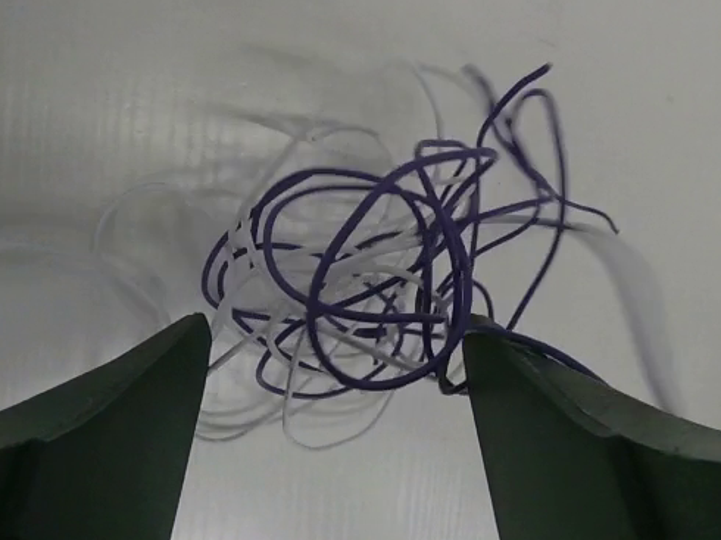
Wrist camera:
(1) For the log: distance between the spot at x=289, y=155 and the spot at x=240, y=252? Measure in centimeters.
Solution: The distance separating the spot at x=289, y=155 and the spot at x=240, y=252 is roughly 3.4 cm.
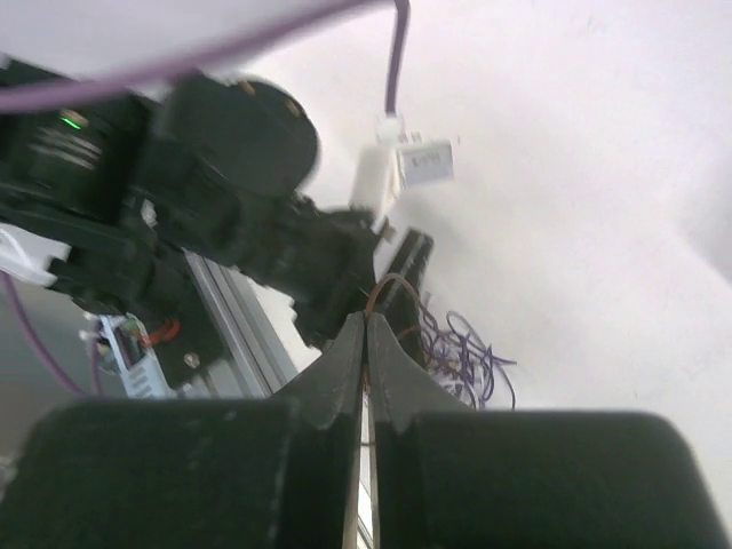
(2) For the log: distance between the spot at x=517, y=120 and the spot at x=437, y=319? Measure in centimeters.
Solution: The distance separating the spot at x=517, y=120 and the spot at x=437, y=319 is roughly 23.4 cm.
